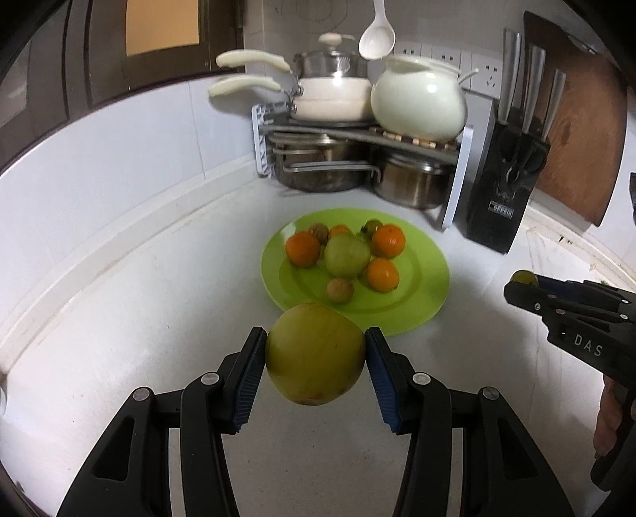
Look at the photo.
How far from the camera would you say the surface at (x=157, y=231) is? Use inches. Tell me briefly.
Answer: In this image, the depth of the surface at (x=157, y=231) is roughly 14 inches.
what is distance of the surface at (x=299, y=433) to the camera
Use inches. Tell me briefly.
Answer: Seen from the camera, the surface at (x=299, y=433) lies at a depth of 6 inches.
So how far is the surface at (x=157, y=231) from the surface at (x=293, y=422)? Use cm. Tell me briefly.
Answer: The straight-line distance between the surface at (x=157, y=231) and the surface at (x=293, y=422) is 38 centimetres.
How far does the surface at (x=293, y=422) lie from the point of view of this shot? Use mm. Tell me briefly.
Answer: The surface at (x=293, y=422) sits 164 millimetres from the camera.
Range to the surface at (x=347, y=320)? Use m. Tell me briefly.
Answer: The surface at (x=347, y=320) lies at roughly 0.11 metres from the camera.
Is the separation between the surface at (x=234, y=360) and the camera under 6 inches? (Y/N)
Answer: Y.
